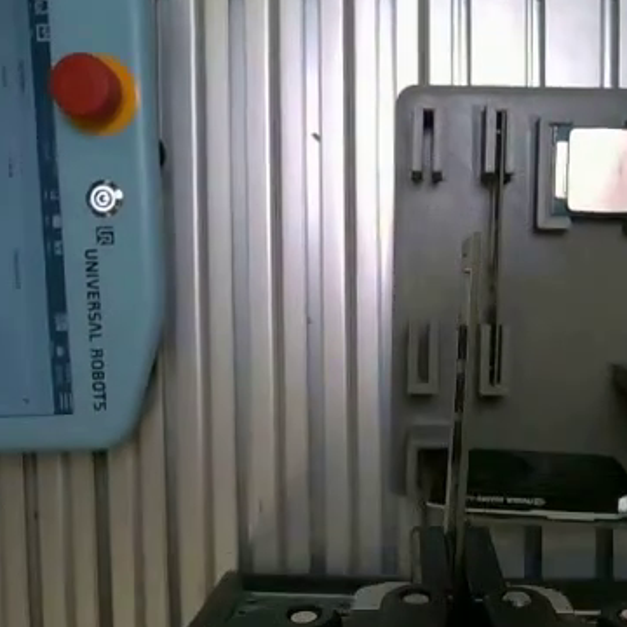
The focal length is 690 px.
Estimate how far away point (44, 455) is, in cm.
37.7
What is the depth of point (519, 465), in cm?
31.9
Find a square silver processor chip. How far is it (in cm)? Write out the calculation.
Location: (605, 164)
Opposite edges: (603, 129), (603, 213)
Size in the image = 213 - 129 = 84 px
Physical size ~ 4.2 cm
Distance = focal length * physical size / size in the image = 690 * 4.2 / 84 = 34.5 cm
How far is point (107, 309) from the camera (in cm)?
33.3
